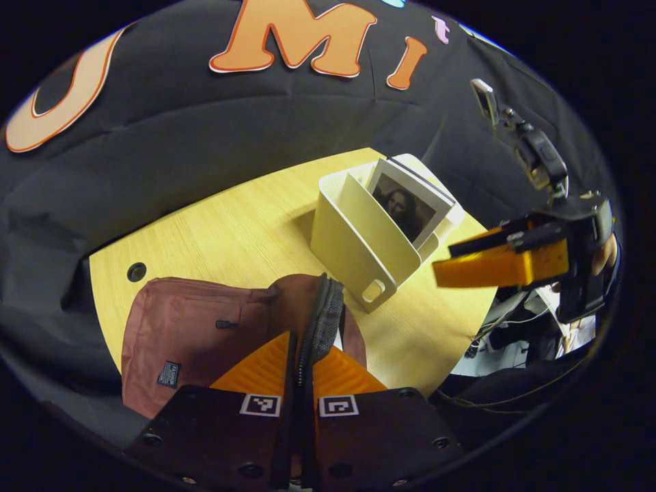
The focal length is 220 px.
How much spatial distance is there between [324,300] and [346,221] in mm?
224

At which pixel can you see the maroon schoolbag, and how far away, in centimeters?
[180,328], 25.2 centimeters

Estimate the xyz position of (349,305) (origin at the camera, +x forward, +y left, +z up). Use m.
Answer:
(0.427, -0.046, -0.137)

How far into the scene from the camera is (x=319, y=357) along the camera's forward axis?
0.105 m

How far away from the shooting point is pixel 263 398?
60 mm

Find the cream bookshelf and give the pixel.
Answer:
[353, 239]

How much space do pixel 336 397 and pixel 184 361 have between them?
11.56 inches

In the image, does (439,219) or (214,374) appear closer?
(214,374)

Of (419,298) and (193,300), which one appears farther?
(419,298)

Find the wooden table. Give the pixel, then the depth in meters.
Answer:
(240, 225), 0.492 meters

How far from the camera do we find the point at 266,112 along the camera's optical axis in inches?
15.11

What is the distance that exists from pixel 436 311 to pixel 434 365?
14.5 cm

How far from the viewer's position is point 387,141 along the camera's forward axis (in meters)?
0.877

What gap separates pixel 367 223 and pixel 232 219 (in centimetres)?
32.1

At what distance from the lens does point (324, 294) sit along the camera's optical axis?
5.59 inches

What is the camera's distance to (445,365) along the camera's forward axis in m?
0.372

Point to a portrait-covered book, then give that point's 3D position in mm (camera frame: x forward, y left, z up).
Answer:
(404,206), at (391, -147, 85)

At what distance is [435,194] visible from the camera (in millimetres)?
334

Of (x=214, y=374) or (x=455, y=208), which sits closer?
(x=214, y=374)

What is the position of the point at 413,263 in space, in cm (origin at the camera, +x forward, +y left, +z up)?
(37.9, -15.8, -3.5)

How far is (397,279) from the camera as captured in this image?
431mm
